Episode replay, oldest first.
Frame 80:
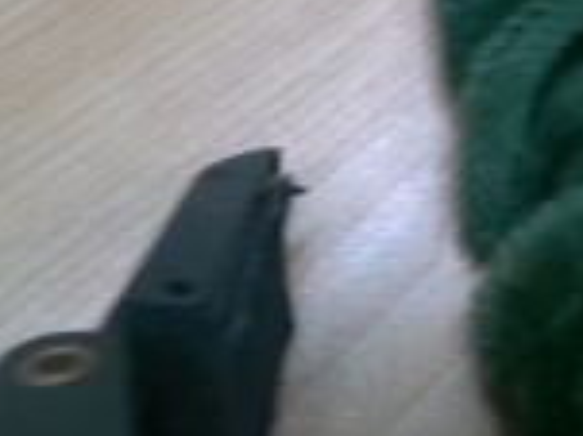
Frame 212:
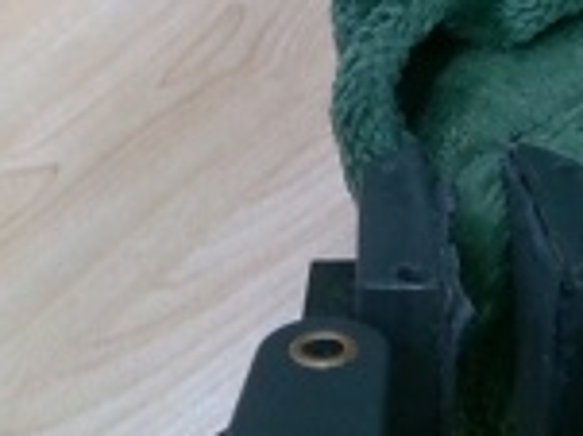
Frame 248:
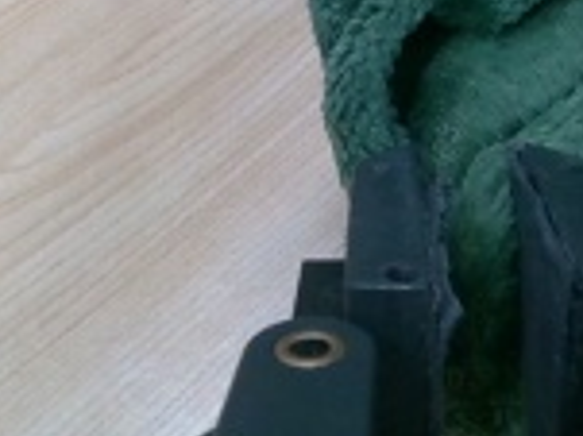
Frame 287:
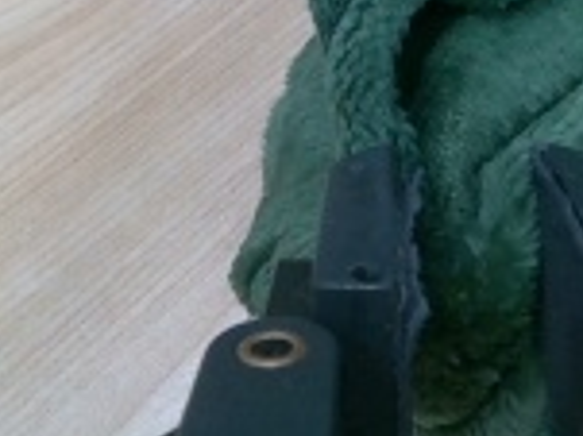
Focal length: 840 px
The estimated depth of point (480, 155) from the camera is 9 cm.
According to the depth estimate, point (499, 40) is 10 cm from the camera.
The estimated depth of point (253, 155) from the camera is 19 cm.
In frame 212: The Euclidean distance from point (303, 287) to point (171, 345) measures 4 cm.
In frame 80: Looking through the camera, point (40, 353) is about 7 cm away.
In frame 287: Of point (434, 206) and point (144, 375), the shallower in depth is point (434, 206).
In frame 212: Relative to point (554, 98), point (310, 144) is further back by 14 cm.
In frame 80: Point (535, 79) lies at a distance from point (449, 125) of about 2 cm.
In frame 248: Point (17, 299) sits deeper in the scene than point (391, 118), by 12 cm.
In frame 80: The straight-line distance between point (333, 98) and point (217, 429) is 6 cm.
